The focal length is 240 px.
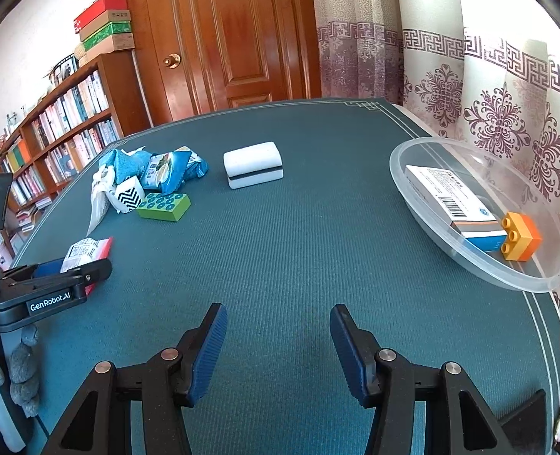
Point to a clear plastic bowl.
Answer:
(423, 147)

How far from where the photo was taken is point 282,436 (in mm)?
87

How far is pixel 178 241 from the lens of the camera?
0.204m

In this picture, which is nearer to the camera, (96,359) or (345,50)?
(96,359)

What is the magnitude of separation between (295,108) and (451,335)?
476mm

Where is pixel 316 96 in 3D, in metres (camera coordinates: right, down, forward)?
(0.160, -0.580, 0.923)

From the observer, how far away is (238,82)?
2.904 ft

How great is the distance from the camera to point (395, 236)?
0.179 m

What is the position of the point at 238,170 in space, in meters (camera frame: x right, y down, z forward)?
(-0.042, -0.060, 0.238)

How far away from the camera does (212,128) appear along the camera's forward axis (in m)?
0.424

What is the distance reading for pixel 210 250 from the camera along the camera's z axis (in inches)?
7.56

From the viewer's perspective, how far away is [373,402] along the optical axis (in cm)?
5.7

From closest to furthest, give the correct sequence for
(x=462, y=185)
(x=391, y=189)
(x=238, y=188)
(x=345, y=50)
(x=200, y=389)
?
(x=200, y=389)
(x=462, y=185)
(x=391, y=189)
(x=238, y=188)
(x=345, y=50)

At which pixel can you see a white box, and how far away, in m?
(450, 193), 0.165 m

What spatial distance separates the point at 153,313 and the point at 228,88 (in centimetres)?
101.8

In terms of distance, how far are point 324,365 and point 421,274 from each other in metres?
0.097

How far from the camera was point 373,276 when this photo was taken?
6.11 inches

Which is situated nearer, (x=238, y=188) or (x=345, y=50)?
(x=238, y=188)

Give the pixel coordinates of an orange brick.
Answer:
[521,236]

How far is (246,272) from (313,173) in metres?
0.143
